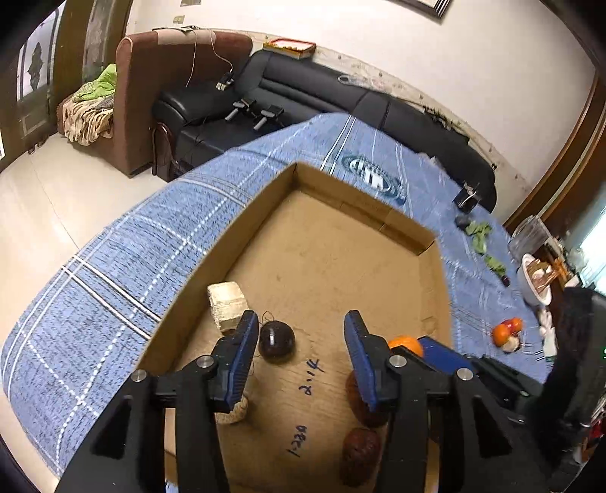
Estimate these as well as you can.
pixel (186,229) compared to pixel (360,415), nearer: pixel (360,415)
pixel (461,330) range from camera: 237 mm
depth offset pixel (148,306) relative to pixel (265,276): -53 mm
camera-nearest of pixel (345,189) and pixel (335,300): pixel (335,300)
